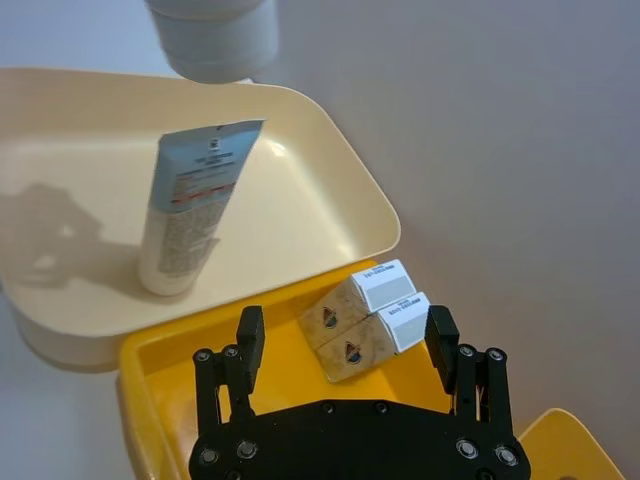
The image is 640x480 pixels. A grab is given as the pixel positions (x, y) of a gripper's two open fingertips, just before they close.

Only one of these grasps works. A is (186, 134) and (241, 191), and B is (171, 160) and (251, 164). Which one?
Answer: A

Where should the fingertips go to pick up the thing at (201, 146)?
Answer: [[142, 176], [261, 149]]

